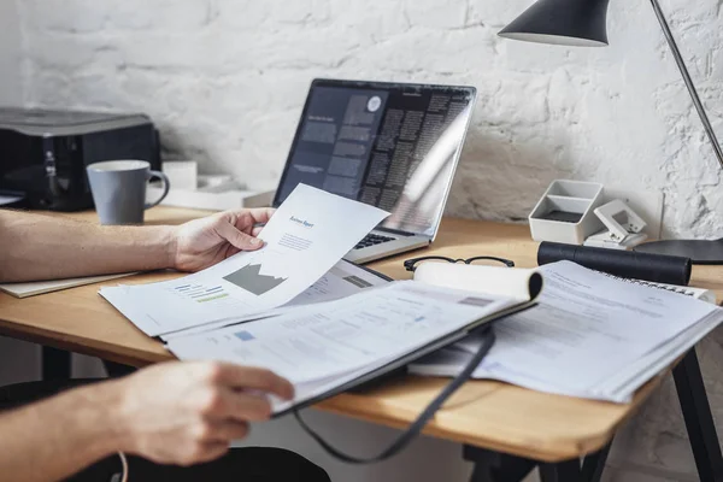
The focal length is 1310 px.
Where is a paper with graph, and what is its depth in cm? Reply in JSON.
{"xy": [254, 271], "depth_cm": 125.8}
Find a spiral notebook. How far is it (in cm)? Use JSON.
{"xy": [671, 288], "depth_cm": 121.9}
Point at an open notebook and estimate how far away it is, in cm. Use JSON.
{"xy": [358, 331], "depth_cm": 107.4}
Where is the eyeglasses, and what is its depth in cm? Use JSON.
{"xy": [445, 259], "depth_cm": 136.2}
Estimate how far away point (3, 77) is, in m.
1.873
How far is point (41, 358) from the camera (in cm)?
182.6
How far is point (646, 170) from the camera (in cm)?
146.2
